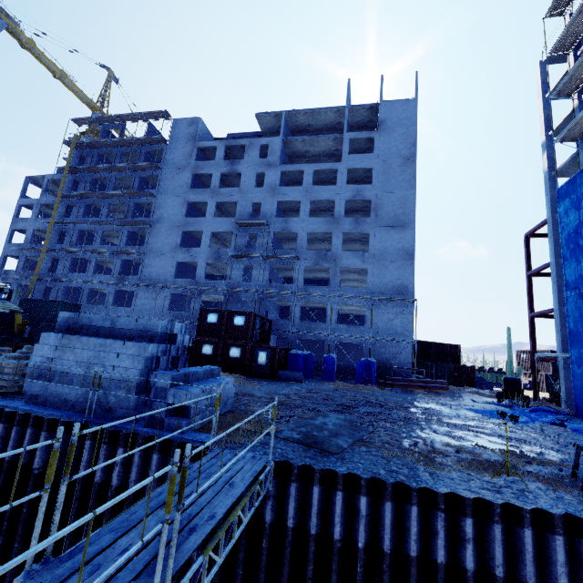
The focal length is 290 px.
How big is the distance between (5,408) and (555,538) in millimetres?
13648

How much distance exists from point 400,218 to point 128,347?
29801 millimetres

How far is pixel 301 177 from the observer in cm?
3753

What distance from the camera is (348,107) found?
35875 mm

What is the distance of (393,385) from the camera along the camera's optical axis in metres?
23.9

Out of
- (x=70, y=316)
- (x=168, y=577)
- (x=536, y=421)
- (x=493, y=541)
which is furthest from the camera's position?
(x=536, y=421)

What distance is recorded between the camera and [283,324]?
3166 cm

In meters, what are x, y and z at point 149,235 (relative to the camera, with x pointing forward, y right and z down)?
(37.66, -18.30, -7.24)

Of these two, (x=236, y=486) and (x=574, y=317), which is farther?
(x=574, y=317)

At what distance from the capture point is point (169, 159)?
39594 mm

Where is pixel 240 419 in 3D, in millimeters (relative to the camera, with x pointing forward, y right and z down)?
(9688, -1710, 4253)

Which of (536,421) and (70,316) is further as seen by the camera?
(536,421)

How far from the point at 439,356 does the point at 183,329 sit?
35720mm

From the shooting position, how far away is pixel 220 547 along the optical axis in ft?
13.5

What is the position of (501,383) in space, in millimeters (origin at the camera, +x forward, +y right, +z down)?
(37094, 26719, 11650)

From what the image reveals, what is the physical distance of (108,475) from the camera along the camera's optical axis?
7473mm

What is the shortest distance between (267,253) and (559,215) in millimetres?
25641

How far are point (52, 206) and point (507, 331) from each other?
61.3 meters

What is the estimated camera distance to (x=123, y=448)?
7418 millimetres

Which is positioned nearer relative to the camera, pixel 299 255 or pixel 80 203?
pixel 299 255

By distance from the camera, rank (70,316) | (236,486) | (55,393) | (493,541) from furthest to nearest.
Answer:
1. (70,316)
2. (55,393)
3. (493,541)
4. (236,486)

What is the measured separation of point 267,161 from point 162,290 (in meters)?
20.5

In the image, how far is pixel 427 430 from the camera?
11133mm
